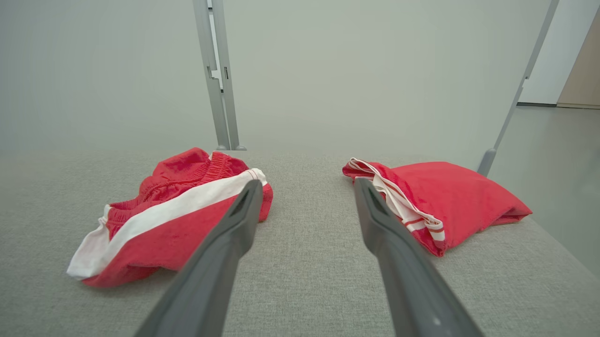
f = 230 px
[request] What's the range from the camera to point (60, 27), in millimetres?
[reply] 637 mm
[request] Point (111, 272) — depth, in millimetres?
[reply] 184 mm
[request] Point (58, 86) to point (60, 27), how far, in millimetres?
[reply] 194 mm
